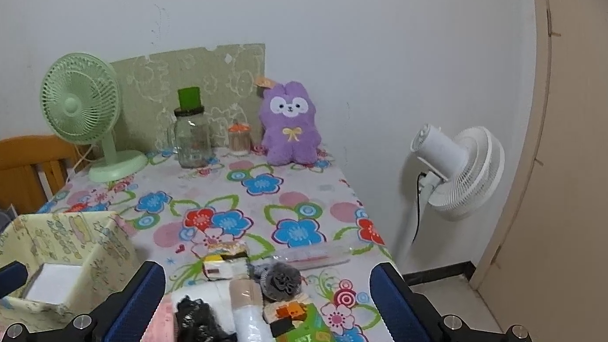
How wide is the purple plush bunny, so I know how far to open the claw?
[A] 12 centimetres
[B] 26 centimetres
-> [A] 12 centimetres
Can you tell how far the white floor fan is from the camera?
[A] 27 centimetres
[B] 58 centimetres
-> [B] 58 centimetres
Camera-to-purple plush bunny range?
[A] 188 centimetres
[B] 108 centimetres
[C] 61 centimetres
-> [C] 61 centimetres
